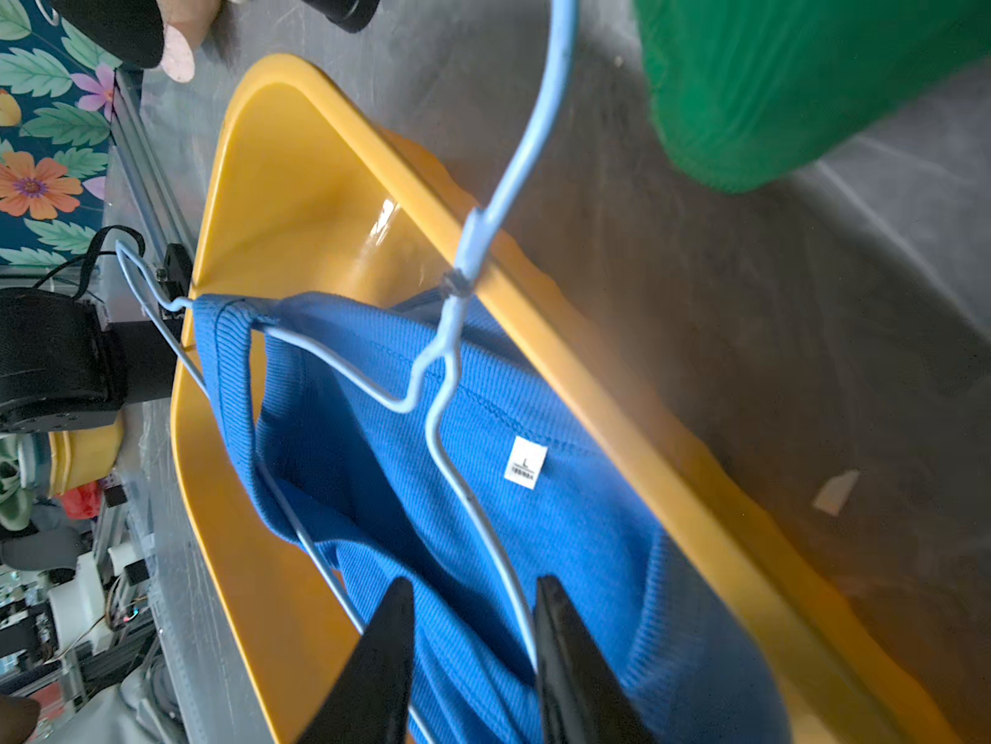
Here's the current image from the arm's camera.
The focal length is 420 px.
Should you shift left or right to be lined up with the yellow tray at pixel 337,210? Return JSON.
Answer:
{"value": "left"}
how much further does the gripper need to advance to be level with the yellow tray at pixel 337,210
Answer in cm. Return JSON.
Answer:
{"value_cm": 14.7}
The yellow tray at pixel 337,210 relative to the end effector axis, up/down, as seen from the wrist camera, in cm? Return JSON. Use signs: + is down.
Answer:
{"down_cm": -6.0}
